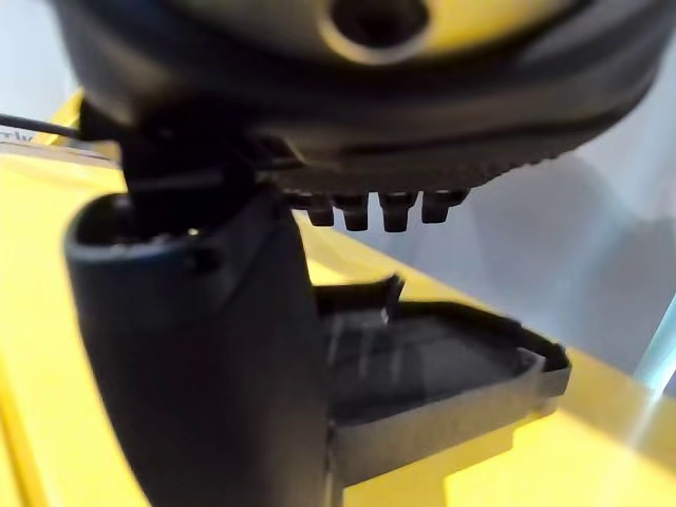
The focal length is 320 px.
> Estimate how far from the lens the point at (320, 141) is. (in metres) Number only.
0.056
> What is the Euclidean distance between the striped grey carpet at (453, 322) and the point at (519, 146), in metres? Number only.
not in view
> Depth of the point at (82, 332) from the viewer, in metres? Number only.
0.057
